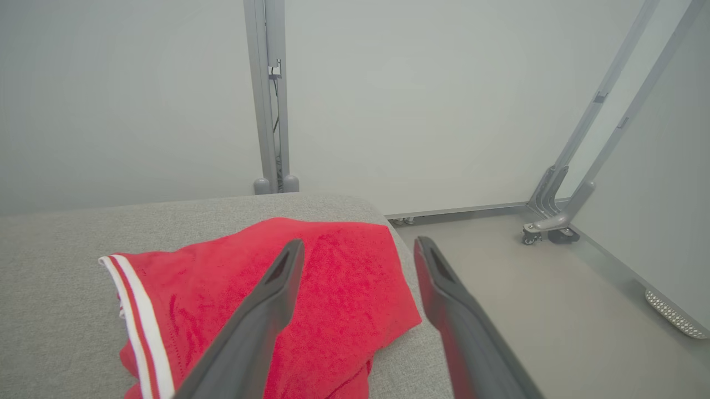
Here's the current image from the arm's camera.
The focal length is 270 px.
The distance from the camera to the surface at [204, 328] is 16.8 centimetres.
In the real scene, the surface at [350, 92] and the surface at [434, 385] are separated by 46.8 centimetres, point to point.
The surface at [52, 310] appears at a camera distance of 21.7 centimetres.
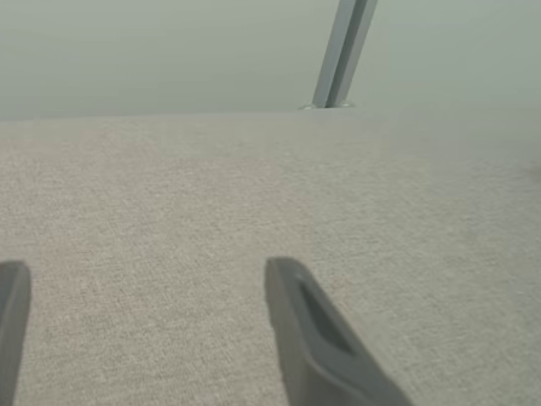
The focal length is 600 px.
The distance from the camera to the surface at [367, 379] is 8.1 centimetres.
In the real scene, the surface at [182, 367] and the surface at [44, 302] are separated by 6.6 centimetres, point to point.
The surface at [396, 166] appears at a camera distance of 42.8 centimetres.
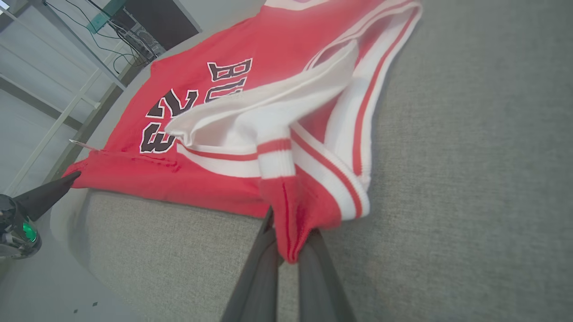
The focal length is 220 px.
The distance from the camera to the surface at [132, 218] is 23.2 centimetres.
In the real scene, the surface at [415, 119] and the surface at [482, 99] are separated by 3.4 centimetres, point to point.
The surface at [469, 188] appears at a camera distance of 10.0 centimetres.
